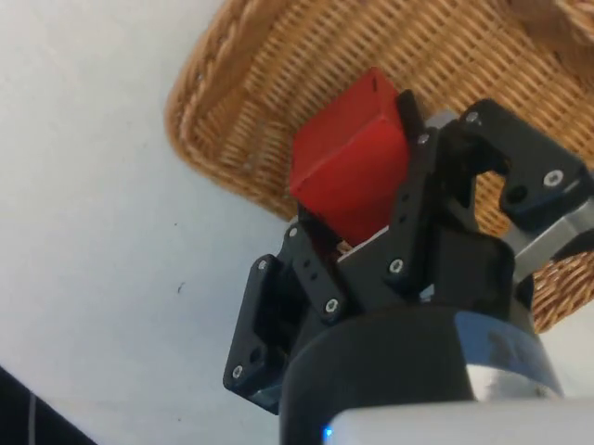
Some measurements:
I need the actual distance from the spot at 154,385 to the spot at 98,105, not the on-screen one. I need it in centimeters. About 32.1 cm.
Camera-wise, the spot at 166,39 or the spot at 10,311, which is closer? The spot at 166,39.
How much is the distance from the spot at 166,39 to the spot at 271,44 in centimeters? About 6.4 cm.
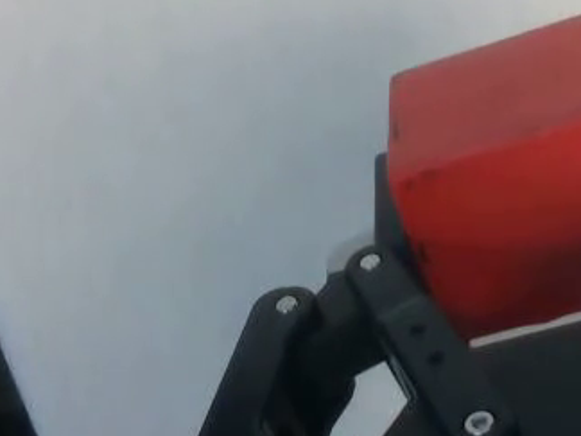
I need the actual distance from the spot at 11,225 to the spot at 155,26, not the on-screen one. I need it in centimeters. About 10.9 cm.
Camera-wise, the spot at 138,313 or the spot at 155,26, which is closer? The spot at 155,26.
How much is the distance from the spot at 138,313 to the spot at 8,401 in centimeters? About 127.9 cm.
